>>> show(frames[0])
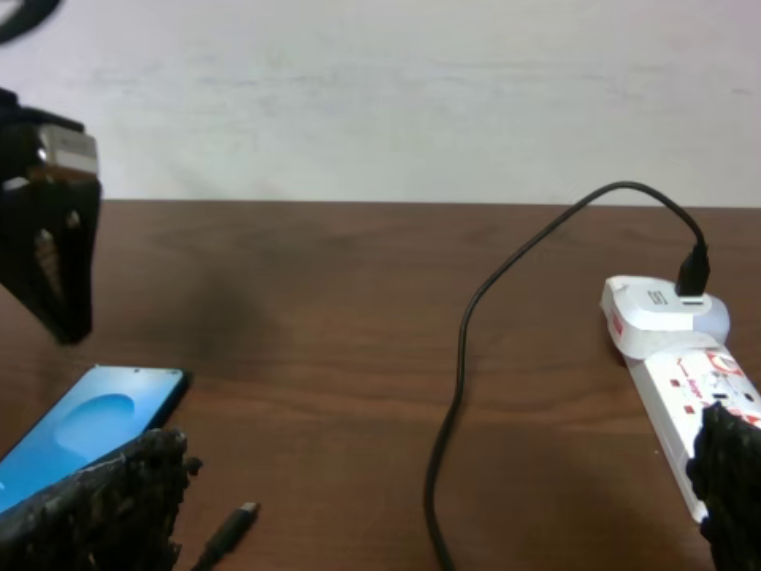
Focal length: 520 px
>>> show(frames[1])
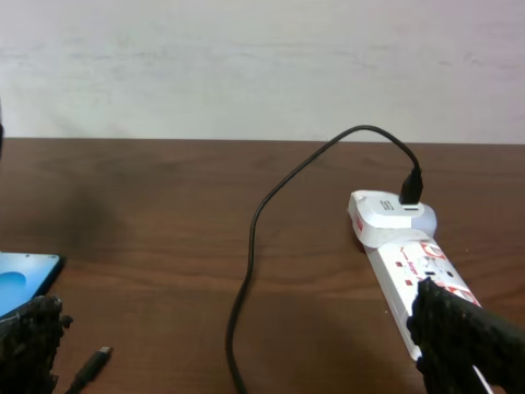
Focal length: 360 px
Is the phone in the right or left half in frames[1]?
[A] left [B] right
[A]
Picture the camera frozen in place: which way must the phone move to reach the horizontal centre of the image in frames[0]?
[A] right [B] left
[A]
